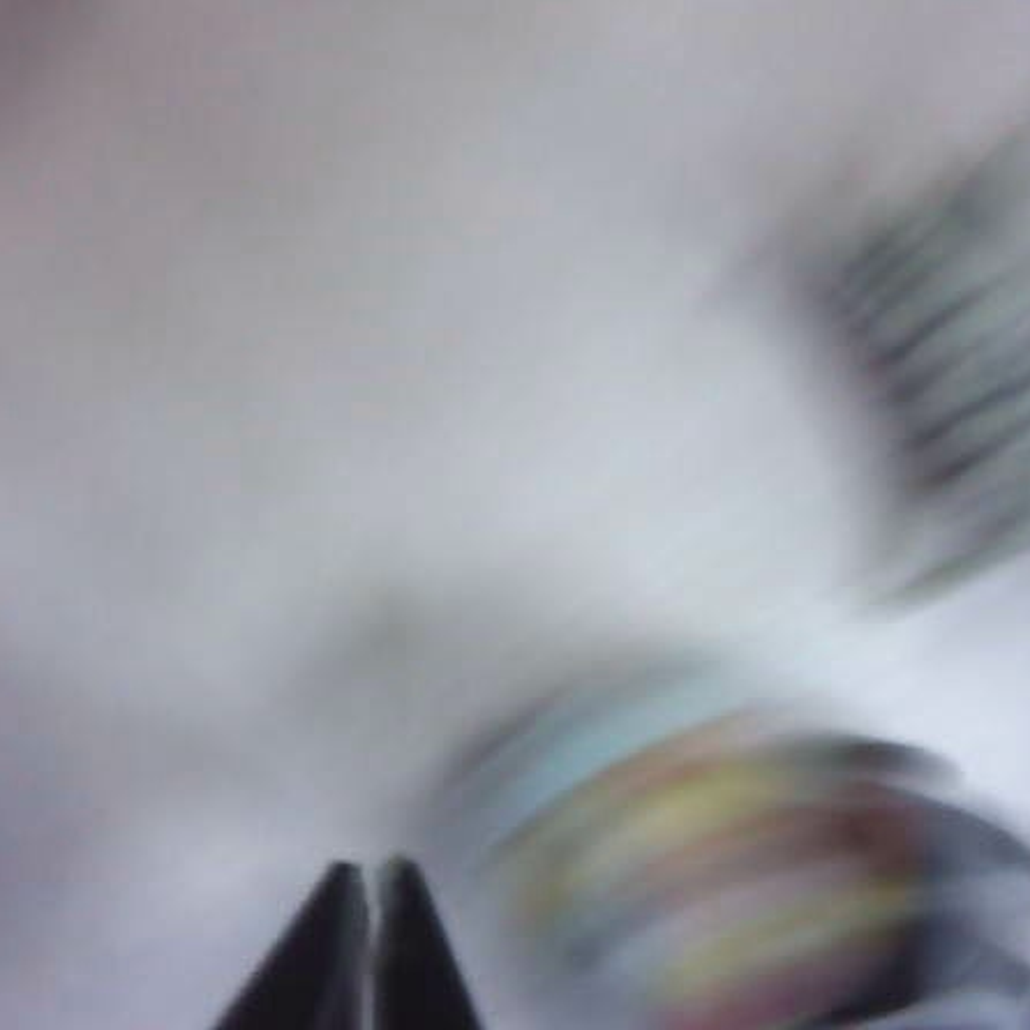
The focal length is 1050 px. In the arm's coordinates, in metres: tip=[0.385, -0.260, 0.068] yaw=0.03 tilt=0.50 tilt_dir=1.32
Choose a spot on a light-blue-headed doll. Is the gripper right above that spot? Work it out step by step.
Light-blue-headed doll: at (763, 881)
Spot straight below the gripper: (365, 787)
Gap right in the image ≈ 0.045 m
Gap up in the image ≈ -0.008 m
Image right, in the arm's axes = (cos(yaw), sin(yaw)) = (cos(0.03), sin(0.03)) = (1.000, 0.030)
Image up, in the arm's axes = (-sin(yaw), cos(yaw)) = (-0.030, 1.000)
Move = gap right * image right + gap up * image up = 0.045 * (1.000, 0.030) + (-0.008) * (-0.030, 1.000) = (0.045, -0.007) m
New position = tip + move = (0.385, -0.260) + (0.045, -0.007) = (0.430, -0.267) m
Length of the move = sqrt(0.045^2 + (-0.007)^2) = 0.046 m
Lined up (within 0.02 m)? 0.046 >= 0.02, so no
